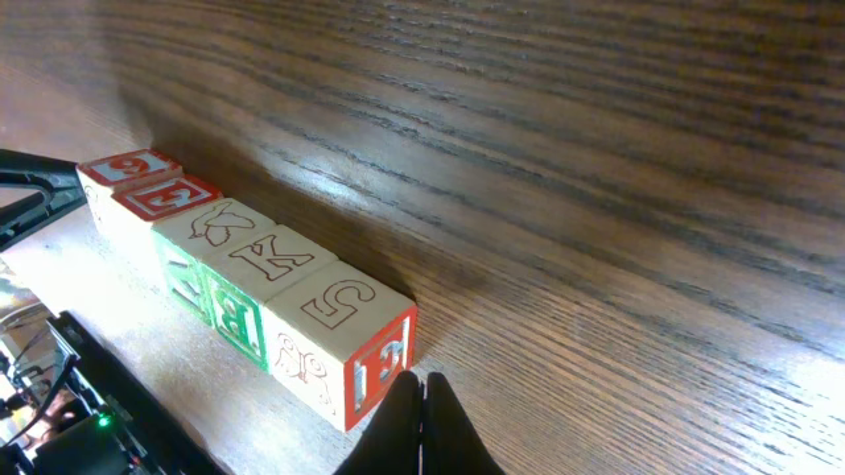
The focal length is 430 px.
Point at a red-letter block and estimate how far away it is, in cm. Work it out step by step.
Position in the image: (338, 322)
Endpoints: (291, 390), (379, 284)
Apparent size = sqrt((379 - 291)^2 + (390 - 284)^2) = 138 px
Physical size: about 3.9 cm
Depth = focal length * physical size / apparent size = 430 * 3.9 / 138 = 12.2 cm
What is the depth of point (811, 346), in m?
0.069
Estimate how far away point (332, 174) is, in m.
0.124
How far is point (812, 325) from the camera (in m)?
0.068
